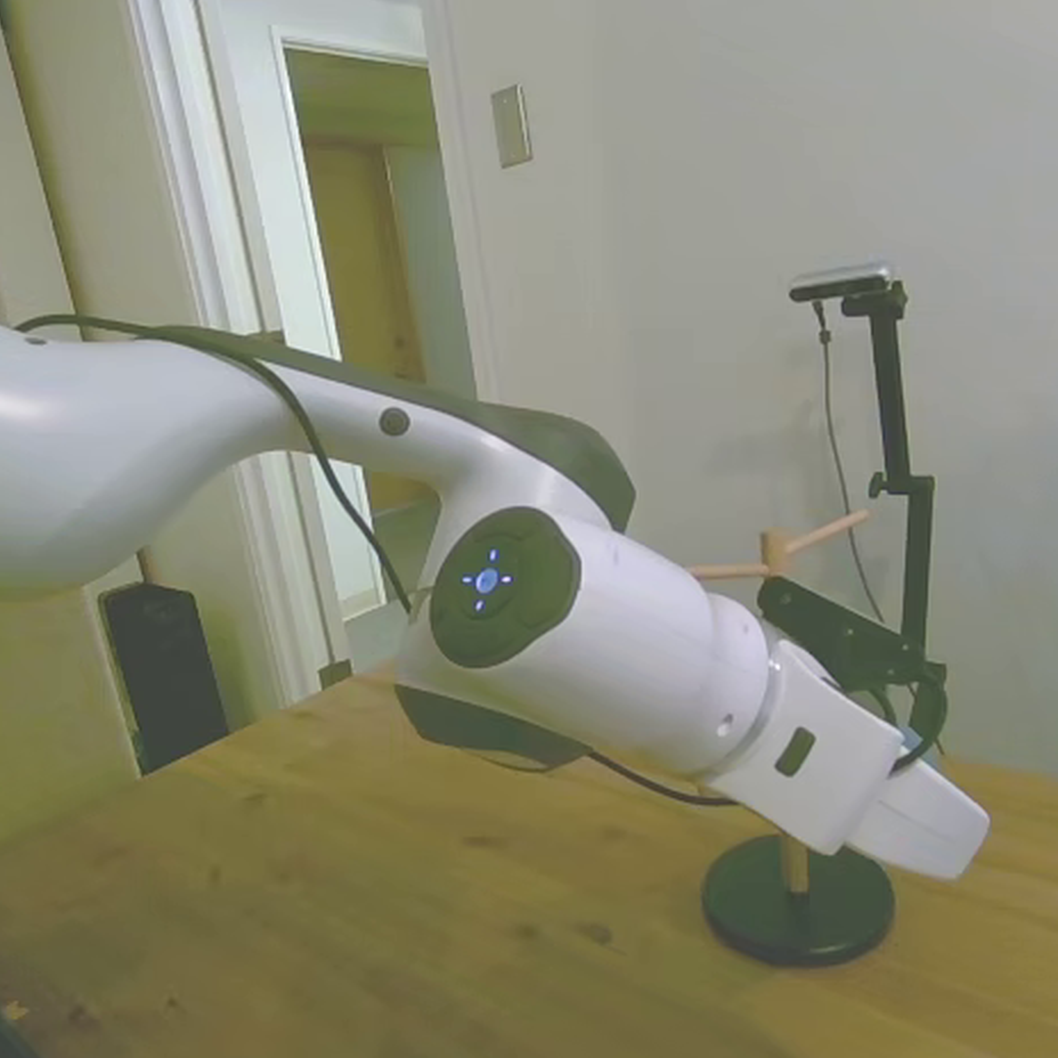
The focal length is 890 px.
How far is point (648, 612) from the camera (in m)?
0.347
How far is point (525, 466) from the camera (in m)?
0.444
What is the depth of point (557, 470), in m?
0.444
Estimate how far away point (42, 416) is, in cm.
33.4
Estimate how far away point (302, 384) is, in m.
0.407
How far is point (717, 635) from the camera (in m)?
0.377
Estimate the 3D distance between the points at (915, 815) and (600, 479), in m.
0.212
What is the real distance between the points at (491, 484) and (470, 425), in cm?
3.2
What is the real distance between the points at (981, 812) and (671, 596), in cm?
17.9
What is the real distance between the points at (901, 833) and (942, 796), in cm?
2.4
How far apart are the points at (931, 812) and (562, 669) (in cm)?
18.1
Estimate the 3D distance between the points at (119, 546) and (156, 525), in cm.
1.8
